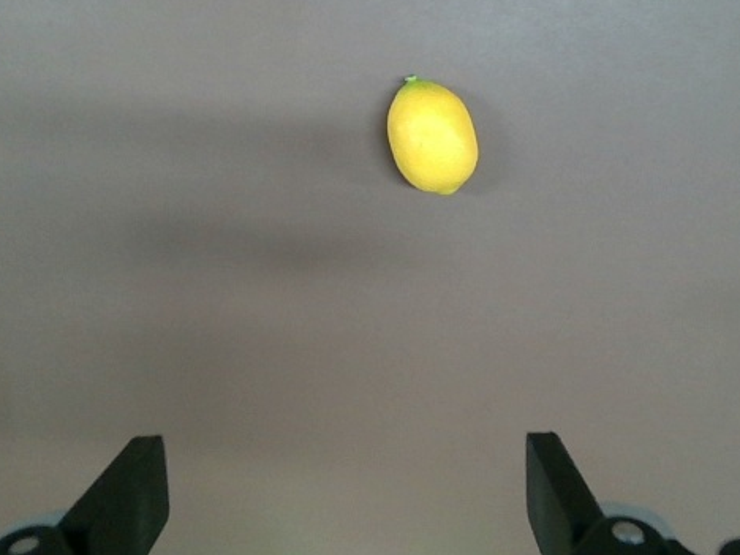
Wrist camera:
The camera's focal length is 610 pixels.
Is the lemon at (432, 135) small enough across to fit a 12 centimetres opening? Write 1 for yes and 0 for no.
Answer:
1
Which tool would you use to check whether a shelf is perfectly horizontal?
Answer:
A spirit level
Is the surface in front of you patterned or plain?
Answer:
Plain, with soft shadows
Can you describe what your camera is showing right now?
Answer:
A yellow lemon with a green tip lies on a plain greyish surface, with two dark gripper fingers visible at the bottom corners.
